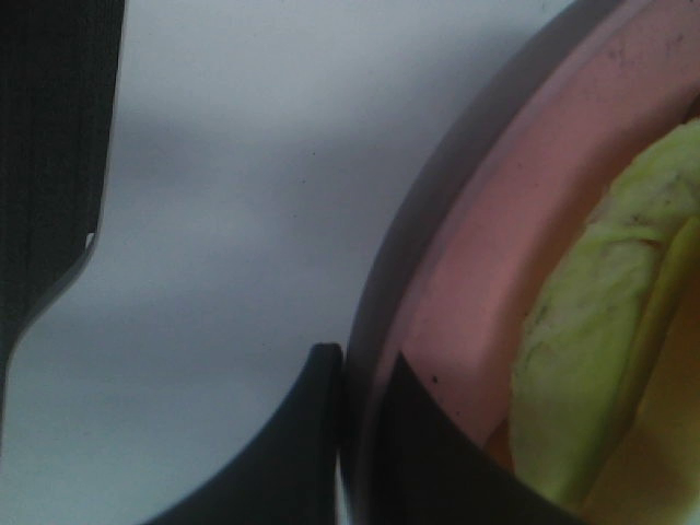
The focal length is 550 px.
Operator: Which object has the greater depth, pixel column 79, row 501 or pixel column 198, row 156?
Robot: Pixel column 79, row 501.
Operator: Which one is farther, camera-wise: pixel column 451, row 405 or pixel column 358, row 174?
Robot: Pixel column 358, row 174.
Operator: Camera distance of pixel column 312, row 37?
Robot: 0.201 m.
